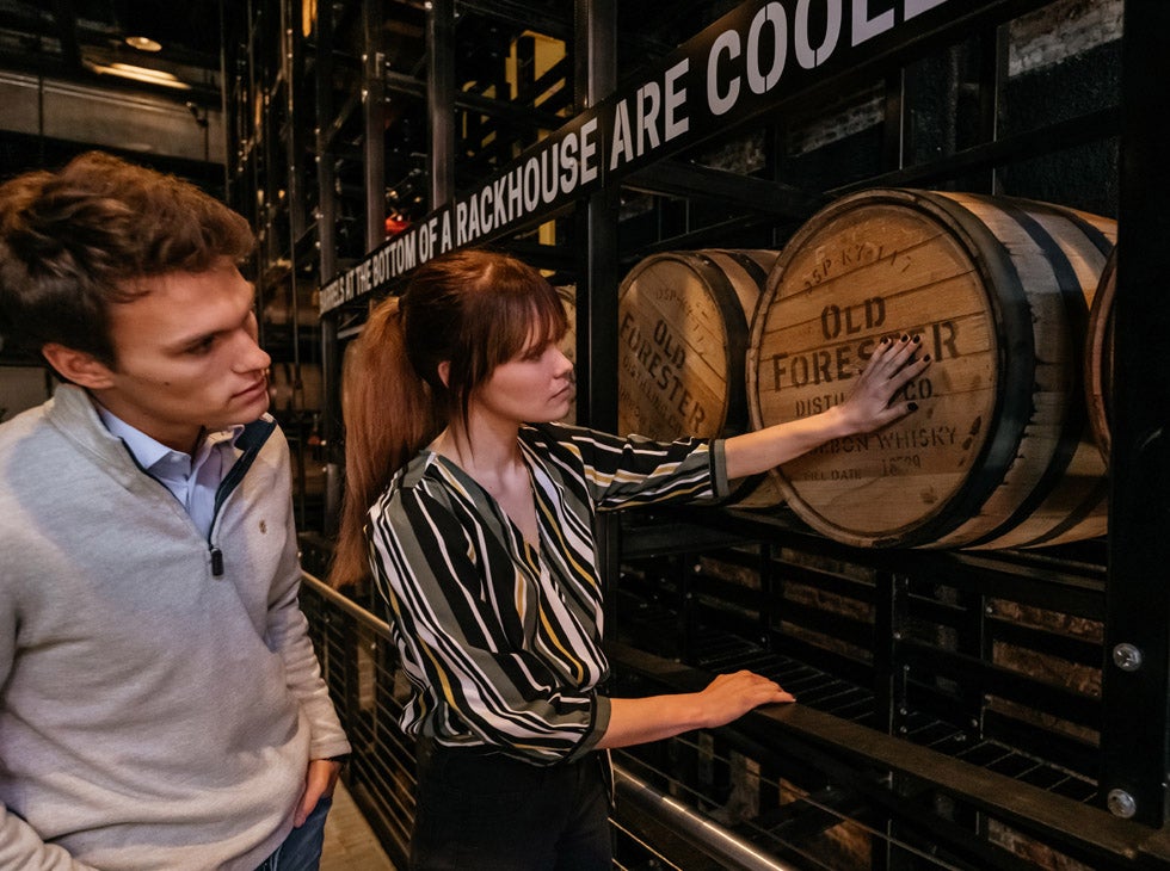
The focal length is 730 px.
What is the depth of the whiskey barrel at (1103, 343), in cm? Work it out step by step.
Endpoints: (1112, 249), (1106, 465)
True span ≈ 27.1 cm
Span in the image = √((1112 - 1106)² + (465 - 249)²) = 216 px
Distance = focal length · true span / span in the image = 730 · 27.1 / 216 = 91.6 cm
